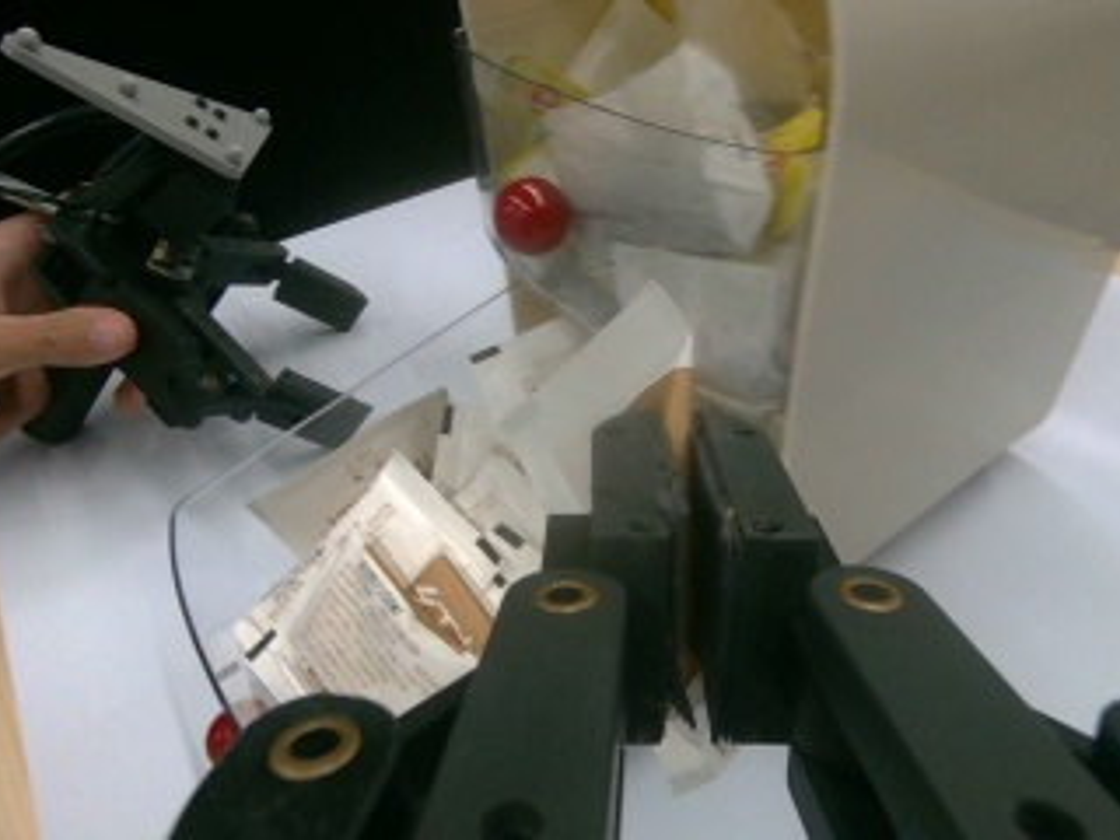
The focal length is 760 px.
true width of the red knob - 1.6 cm
